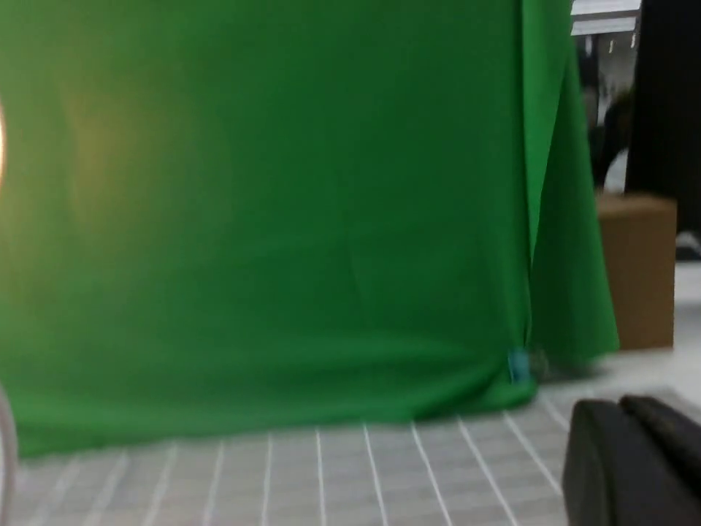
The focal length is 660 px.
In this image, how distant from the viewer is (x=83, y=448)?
672mm

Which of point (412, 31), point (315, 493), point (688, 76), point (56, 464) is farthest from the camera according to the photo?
point (688, 76)

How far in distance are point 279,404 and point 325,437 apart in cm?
6.1

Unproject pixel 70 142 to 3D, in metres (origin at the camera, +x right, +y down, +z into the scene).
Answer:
(-0.257, -0.111, 0.623)

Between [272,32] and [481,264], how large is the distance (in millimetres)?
297

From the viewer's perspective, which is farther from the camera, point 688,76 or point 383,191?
point 688,76

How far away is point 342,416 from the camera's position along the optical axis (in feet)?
2.23

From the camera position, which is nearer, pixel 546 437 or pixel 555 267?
pixel 546 437

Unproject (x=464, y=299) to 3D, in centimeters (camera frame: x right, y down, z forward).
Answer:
(11.7, 3.8, 67.5)

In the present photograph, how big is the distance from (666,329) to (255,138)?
1.780 feet

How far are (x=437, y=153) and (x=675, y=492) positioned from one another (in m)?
0.57

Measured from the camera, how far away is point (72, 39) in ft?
1.97

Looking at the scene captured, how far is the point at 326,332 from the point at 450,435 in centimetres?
16.1

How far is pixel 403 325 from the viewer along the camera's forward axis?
2.224ft

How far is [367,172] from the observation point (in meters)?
0.64

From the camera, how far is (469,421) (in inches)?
26.09

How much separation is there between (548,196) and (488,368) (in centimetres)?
18.8

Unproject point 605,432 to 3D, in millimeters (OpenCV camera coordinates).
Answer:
(37, 25, 95)

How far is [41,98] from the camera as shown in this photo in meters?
0.61

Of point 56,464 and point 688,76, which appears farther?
point 688,76

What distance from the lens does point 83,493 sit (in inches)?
23.57

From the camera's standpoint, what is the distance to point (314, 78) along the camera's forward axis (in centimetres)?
61.4

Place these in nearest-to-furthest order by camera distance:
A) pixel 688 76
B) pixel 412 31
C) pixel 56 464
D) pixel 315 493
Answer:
1. pixel 315 493
2. pixel 412 31
3. pixel 56 464
4. pixel 688 76
